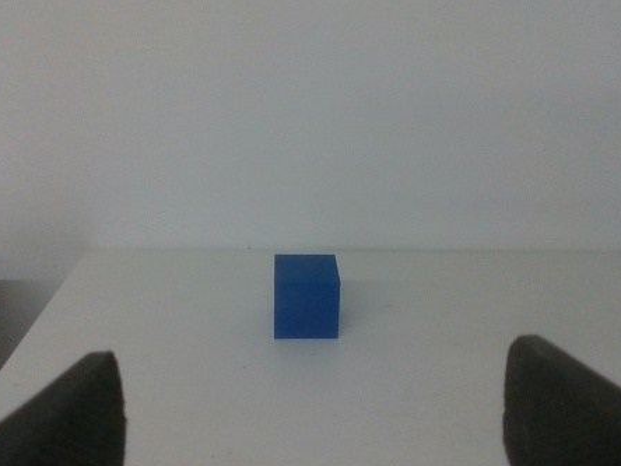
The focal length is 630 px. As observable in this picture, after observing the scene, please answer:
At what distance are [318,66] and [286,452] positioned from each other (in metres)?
0.348

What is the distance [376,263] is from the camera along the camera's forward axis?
2.061 ft

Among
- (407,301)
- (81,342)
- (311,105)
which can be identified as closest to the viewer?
(81,342)

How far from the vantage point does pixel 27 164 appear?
0.619 metres

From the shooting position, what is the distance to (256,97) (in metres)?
0.592

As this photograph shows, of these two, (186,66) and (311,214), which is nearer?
(186,66)

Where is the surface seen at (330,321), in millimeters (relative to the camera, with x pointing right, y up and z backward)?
(16, -68, -490)

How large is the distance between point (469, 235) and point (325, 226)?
0.484 feet

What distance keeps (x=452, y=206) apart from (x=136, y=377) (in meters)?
0.348

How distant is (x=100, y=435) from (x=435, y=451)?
0.316 m

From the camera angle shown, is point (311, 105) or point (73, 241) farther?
point (73, 241)

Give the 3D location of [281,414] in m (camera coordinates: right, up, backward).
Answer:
(-0.019, -0.119, -0.415)

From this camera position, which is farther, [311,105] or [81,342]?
[311,105]

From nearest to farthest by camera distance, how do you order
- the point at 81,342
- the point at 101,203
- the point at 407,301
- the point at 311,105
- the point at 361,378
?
1. the point at 361,378
2. the point at 81,342
3. the point at 407,301
4. the point at 311,105
5. the point at 101,203

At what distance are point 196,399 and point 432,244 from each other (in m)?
0.317

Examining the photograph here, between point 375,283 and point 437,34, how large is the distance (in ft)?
0.762

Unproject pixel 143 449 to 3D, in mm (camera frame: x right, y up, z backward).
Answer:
(-102, -132, -386)

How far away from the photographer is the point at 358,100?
0.593 m

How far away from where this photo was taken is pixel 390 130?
60.5 cm

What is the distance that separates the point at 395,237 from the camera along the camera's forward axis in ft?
2.129

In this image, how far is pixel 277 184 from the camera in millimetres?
626

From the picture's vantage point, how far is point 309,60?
0.579 m

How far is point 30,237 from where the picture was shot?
0.650 metres
